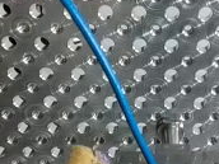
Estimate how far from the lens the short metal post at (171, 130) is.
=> It's roughly 10.0 inches from the lens.
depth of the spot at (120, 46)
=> Approximately 9.6 inches.
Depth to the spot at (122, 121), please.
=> That's 10.5 inches.
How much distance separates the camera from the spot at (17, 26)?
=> I'd say 9.7 inches.
